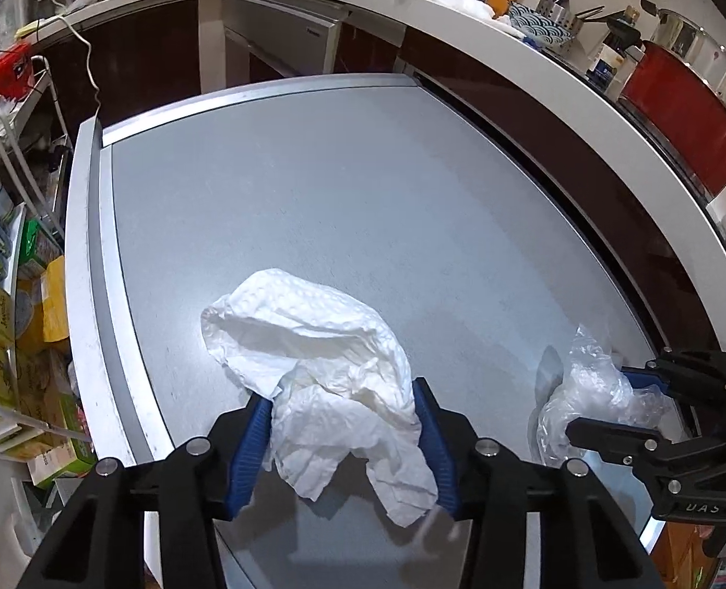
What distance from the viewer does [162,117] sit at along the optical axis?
0.215 metres

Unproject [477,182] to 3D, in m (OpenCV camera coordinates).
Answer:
(0.099, -0.096, 0.251)

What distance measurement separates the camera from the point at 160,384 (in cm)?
12.1

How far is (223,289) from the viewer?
0.499ft

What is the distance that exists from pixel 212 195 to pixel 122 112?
3.698ft

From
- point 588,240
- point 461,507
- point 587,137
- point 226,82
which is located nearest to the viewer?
point 461,507

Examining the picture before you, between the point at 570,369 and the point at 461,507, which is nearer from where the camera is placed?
the point at 461,507

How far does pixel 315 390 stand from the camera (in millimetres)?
95

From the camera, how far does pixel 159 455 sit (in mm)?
104

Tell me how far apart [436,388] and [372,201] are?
0.124 metres

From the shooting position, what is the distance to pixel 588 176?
21.8 centimetres

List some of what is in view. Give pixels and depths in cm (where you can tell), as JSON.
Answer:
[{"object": "red pot", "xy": [683, 122]}, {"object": "wire rack", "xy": [11, 160]}, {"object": "crumpled white paper towel", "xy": [322, 370], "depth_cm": 10.1}, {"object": "grey table", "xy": [318, 189], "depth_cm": 20.2}, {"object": "white counter", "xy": [522, 64], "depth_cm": 20.8}]

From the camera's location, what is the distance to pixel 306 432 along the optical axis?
0.299 ft

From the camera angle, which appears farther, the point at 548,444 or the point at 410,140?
the point at 410,140

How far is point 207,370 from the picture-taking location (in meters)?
0.130

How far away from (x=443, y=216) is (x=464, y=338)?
9.1cm

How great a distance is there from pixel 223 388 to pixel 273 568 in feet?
0.276

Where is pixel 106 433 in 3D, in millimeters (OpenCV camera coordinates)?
(-101, 54, 87)
